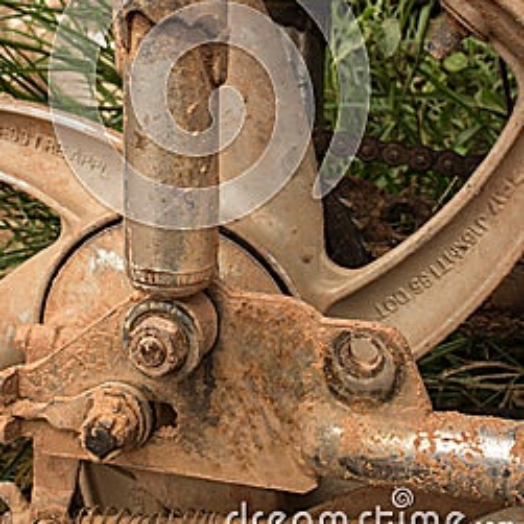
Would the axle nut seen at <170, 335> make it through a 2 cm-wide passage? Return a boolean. False
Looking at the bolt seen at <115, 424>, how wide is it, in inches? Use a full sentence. The bolt seen at <115, 424> is roughly 1.1 in across.
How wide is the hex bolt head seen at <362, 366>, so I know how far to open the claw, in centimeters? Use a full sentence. The estimated width of the hex bolt head seen at <362, 366> is 3.3 cm.
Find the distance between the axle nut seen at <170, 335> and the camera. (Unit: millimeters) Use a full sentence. The axle nut seen at <170, 335> is at a depth of 884 mm.
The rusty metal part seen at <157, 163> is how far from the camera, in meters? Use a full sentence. Seen from the camera, the rusty metal part seen at <157, 163> lies at a depth of 0.869 m.
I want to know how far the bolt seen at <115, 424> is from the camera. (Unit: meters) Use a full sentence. The bolt seen at <115, 424> is at a depth of 0.894 m.
